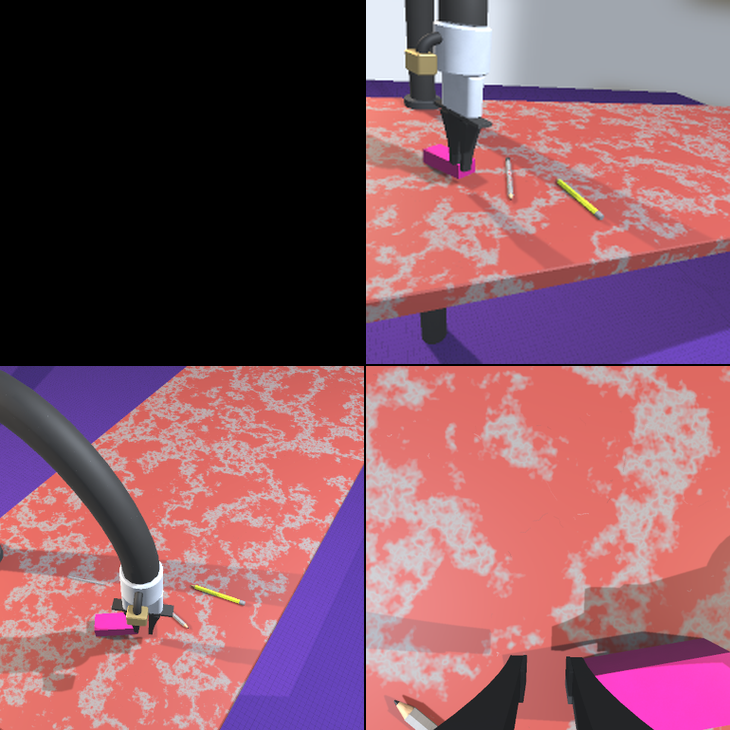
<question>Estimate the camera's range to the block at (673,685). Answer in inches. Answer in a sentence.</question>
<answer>Measured from the camera, the block at (673,685) is 5.8 inches away.</answer>
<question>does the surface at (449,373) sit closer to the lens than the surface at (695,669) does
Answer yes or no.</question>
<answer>No.</answer>
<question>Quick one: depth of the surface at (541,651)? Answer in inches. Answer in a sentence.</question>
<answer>Relative to the camera, the surface at (541,651) sits at a depth of 6.7 inches.</answer>
